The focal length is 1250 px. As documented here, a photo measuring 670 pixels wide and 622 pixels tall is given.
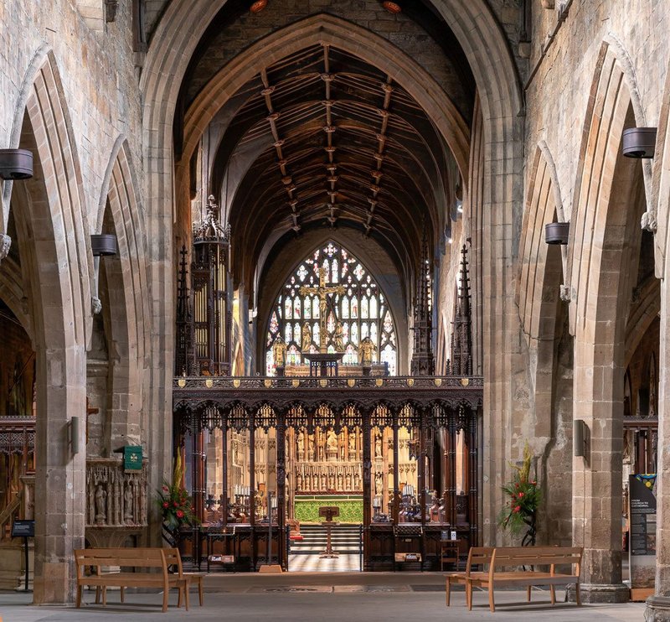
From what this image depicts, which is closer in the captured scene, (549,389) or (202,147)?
(549,389)

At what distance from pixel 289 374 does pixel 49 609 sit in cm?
2632

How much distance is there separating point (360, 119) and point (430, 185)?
112 inches

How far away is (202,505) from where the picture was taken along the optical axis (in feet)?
72.3

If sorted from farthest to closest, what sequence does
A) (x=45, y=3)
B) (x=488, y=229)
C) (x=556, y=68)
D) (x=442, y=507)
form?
(x=442, y=507), (x=488, y=229), (x=556, y=68), (x=45, y=3)

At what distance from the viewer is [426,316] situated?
27766mm

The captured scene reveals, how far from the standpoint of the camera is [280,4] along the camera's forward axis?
2391 cm

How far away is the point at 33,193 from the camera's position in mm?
14398

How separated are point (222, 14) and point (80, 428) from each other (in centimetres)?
1084

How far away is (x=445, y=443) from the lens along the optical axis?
2670cm

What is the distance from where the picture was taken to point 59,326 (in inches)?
589

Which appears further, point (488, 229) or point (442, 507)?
point (442, 507)

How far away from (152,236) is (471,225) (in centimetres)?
685

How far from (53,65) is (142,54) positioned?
22.2 feet

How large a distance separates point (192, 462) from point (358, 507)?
29.8 ft

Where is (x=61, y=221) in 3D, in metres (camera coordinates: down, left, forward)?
(-1.06, 3.25, 14.82)

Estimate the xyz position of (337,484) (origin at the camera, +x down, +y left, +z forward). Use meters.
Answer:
(4.94, -0.06, 35.44)

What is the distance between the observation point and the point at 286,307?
1900 inches

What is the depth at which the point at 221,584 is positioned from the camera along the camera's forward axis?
60.7ft

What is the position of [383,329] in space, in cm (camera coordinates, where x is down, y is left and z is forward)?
(69, -189, 4812)

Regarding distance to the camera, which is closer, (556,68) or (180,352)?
(556,68)

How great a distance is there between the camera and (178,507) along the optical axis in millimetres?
20188

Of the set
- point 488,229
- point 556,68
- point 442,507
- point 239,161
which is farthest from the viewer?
point 239,161
